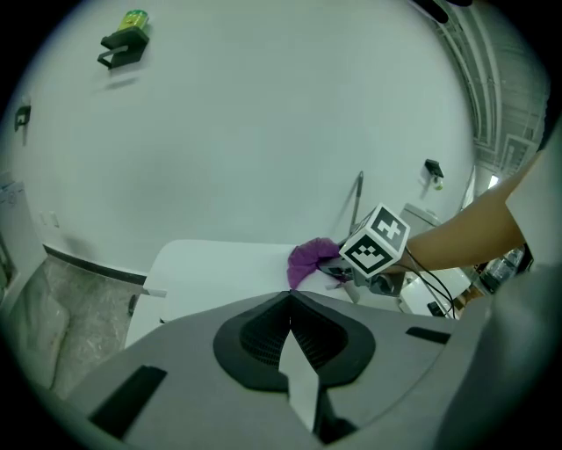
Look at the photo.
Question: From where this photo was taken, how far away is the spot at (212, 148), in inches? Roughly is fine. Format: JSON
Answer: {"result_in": 14}

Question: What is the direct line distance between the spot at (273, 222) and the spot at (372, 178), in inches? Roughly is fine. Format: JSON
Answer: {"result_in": 21}

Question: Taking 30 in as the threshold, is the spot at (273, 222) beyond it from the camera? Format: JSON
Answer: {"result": false}

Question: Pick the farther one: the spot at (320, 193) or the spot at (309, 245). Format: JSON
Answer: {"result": "spot at (320, 193)"}

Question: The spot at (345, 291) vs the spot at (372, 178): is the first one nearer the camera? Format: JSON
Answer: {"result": true}

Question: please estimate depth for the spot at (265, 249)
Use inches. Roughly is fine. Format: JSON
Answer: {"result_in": 13}

